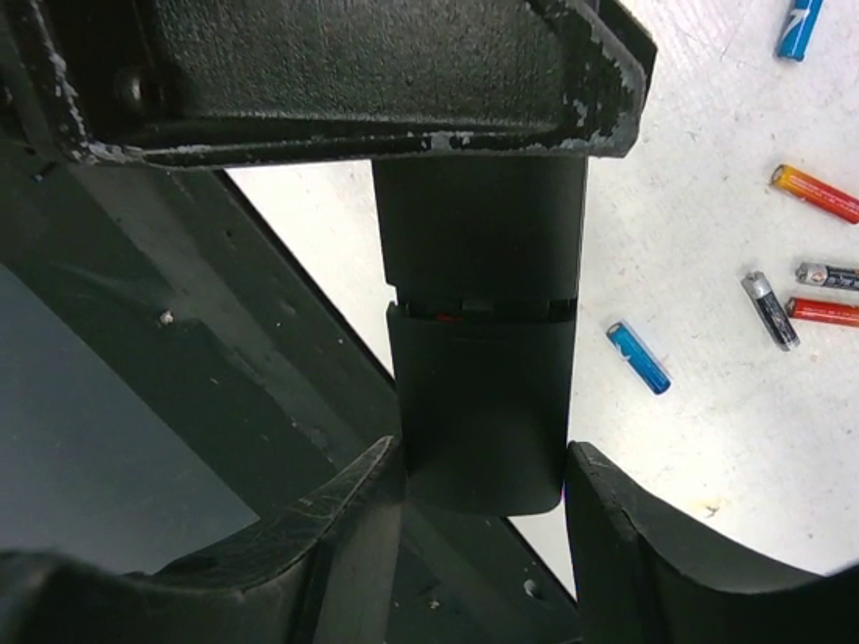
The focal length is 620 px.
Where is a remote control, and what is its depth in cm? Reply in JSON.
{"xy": [480, 265], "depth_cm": 11.3}
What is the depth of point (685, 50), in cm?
25.4
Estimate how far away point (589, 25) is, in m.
0.08
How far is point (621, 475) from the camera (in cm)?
11.2
